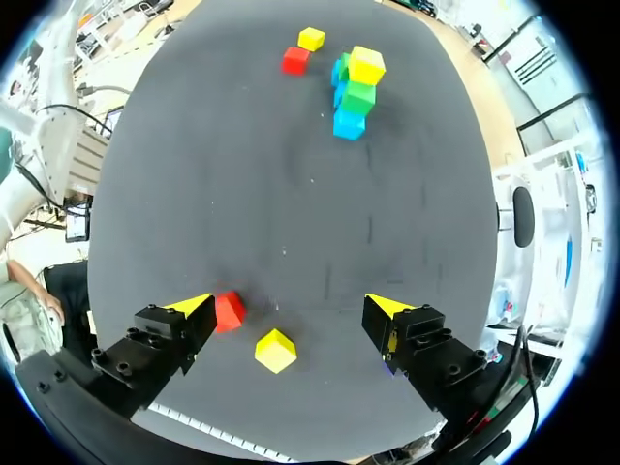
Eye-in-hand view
* **3D distance between the surface at (x=203, y=388) and the surface at (x=328, y=161):** 0.326 m
* **camera-to-surface at (x=383, y=132) distance:** 0.230 m
* **the surface at (x=325, y=84) depth estimate:** 0.229 m
* **depth reading for the surface at (x=295, y=204):** 0.211 m
